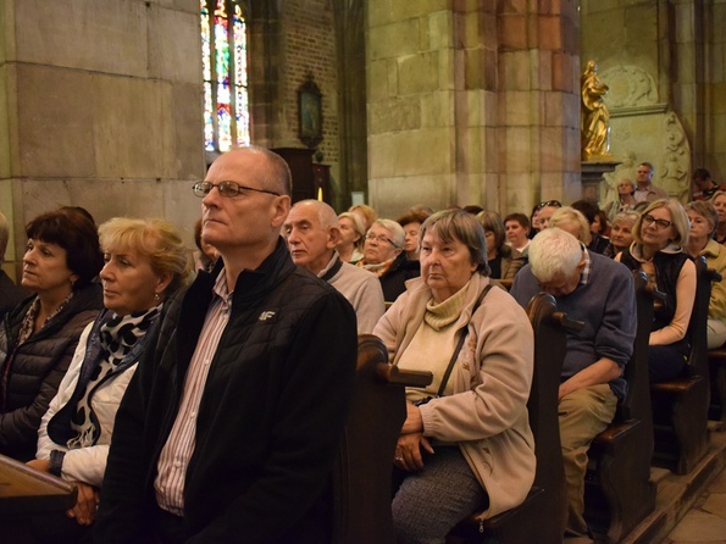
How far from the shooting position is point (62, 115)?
15.5ft

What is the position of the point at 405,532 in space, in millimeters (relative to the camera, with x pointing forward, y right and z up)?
(2675, 132, -804)

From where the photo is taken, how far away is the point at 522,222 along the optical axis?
694 cm

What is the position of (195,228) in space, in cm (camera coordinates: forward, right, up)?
(504, -97, 25)

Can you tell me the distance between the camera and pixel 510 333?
2.78 meters

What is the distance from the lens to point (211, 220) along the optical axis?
2028mm

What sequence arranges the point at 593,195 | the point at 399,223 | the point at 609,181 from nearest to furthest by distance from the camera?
the point at 399,223 < the point at 593,195 < the point at 609,181

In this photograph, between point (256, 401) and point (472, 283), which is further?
point (472, 283)

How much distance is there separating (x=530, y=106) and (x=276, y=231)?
7399mm

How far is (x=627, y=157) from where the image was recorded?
1414 centimetres

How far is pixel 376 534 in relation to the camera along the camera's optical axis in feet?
7.39

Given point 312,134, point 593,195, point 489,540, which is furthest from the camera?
point 312,134

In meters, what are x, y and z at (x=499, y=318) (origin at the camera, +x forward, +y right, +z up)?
(2.80, 0.44, -0.15)

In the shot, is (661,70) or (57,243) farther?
(661,70)

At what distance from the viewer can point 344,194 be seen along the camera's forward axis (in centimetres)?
2065

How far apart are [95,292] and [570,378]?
1.94 metres

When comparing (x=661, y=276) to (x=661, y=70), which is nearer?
(x=661, y=276)

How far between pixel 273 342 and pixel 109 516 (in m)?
0.62

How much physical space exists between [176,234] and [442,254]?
2.95ft

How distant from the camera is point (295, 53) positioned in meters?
19.5

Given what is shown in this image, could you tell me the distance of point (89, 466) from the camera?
2511 mm

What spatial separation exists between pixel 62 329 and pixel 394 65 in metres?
6.62

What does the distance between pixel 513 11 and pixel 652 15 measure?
588 centimetres
